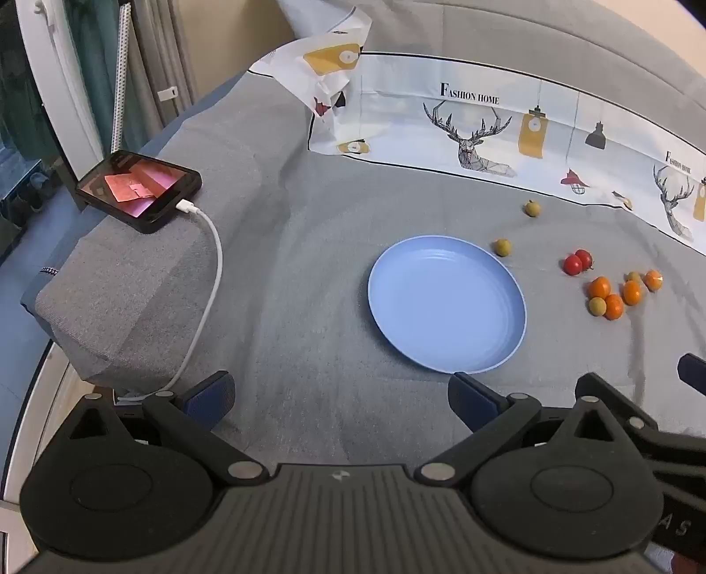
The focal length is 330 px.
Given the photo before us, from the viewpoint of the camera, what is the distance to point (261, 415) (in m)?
0.308

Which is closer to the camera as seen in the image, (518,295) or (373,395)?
(373,395)

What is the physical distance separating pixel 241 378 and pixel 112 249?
178mm

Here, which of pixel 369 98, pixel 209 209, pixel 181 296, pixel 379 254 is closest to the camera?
pixel 181 296

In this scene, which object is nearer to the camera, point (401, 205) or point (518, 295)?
point (518, 295)

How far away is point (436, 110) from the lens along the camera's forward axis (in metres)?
0.584

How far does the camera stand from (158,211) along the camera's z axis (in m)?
0.240

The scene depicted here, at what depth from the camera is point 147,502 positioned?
0.044 m

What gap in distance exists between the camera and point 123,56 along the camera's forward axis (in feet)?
1.344

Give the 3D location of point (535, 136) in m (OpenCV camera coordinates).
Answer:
(0.413, -0.345, 0.564)

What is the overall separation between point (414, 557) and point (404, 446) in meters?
0.279

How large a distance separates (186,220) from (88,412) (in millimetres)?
221

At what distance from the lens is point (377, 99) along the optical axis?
23.20 inches

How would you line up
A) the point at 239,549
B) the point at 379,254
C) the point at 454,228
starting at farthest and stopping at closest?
the point at 454,228 > the point at 379,254 > the point at 239,549

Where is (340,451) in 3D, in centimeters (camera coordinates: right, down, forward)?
(-0.3, 14.8, 29.0)

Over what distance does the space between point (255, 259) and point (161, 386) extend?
0.188 m

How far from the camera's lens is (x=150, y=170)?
269 mm

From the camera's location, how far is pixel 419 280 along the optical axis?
0.400 meters

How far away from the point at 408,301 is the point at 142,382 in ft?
0.959

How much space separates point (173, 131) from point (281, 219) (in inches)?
7.49

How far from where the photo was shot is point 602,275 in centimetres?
41.3

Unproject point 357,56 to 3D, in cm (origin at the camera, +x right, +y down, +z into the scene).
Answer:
(2.5, -45.8, 50.7)

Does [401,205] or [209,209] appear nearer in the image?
[209,209]
